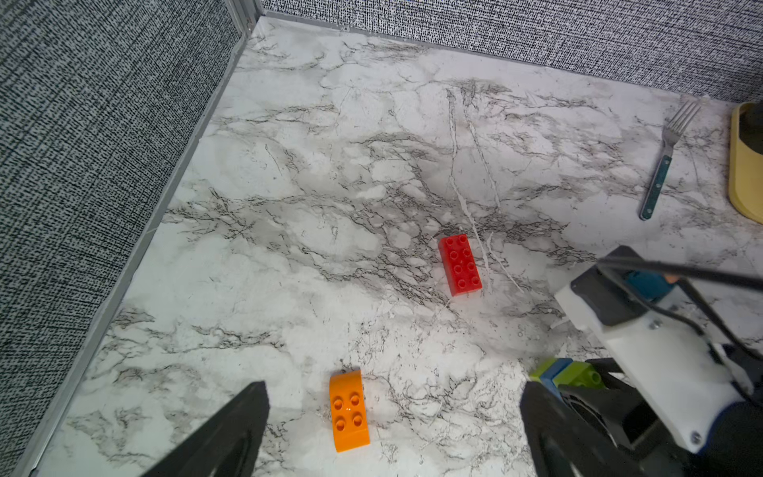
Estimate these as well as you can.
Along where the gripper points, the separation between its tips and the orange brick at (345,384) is 11.0 centimeters.
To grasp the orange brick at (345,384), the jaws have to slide left.
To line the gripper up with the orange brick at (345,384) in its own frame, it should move 4.2 centimeters left and 14.2 centimeters down.
